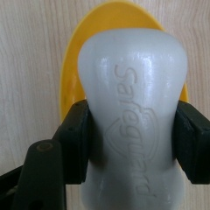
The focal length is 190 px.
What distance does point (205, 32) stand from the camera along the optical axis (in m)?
0.160

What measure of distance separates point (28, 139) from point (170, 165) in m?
0.134

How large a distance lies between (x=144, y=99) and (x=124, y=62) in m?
0.015

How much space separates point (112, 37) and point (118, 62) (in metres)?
0.011

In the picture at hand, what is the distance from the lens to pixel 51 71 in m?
0.165

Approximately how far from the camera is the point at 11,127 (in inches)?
6.72

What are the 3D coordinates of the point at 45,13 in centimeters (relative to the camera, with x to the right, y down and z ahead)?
(-5.0, -7.6, 16.1)

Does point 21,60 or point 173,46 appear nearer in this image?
point 173,46

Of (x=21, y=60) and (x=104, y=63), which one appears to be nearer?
(x=104, y=63)

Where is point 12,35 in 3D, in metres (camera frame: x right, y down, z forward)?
(-0.077, -0.058, 0.163)

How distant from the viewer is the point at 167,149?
0.244ft

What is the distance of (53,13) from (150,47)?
0.123m

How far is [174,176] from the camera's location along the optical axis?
0.077 metres

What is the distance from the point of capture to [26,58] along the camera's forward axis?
0.539ft

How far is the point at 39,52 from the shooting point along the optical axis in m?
0.164

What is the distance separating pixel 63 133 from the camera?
0.067 metres

